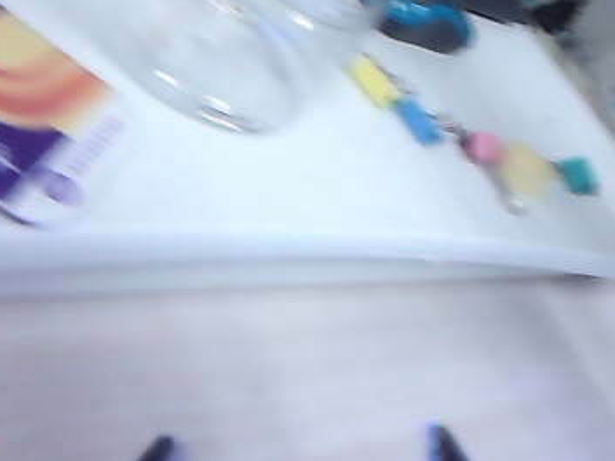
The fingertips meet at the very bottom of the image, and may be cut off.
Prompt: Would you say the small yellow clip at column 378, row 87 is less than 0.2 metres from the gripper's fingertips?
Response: nope

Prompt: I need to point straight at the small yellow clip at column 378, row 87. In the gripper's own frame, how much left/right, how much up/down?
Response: right by 0.004 metres, then down by 0.089 metres

